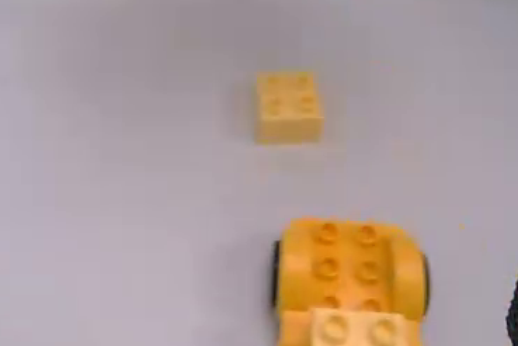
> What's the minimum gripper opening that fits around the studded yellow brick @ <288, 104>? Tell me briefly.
The studded yellow brick @ <288, 104> has a width of 1.3 in.
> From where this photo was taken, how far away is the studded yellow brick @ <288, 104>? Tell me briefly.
In camera coordinates, the studded yellow brick @ <288, 104> has a depth of 11.3 in.
